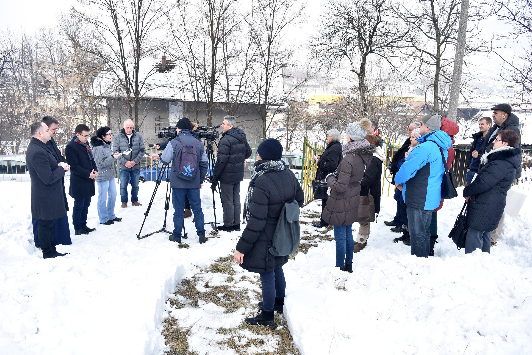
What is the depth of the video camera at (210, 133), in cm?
515.2
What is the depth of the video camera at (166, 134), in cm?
512.5
